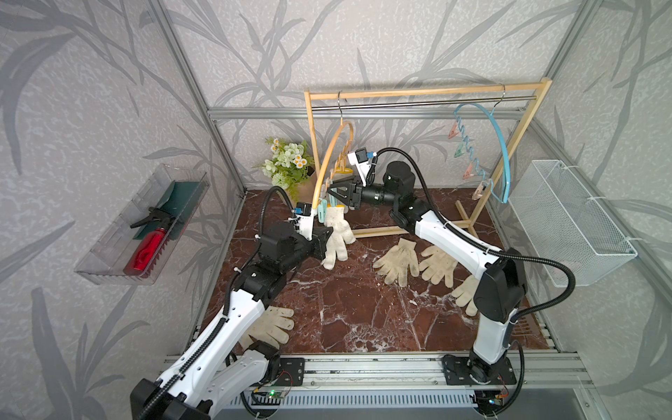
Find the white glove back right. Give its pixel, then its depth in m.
(394, 264), 0.971 m
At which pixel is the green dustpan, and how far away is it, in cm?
(179, 197), 76.6 cm
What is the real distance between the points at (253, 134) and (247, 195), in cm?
30.9
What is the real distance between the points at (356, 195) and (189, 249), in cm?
65.4
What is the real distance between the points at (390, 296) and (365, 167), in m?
0.488
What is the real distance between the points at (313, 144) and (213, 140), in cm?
56.5
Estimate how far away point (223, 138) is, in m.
1.042
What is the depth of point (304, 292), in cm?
90.9
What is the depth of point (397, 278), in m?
0.942
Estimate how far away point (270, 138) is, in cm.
96.8
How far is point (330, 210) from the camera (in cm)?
72.4
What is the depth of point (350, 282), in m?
0.933
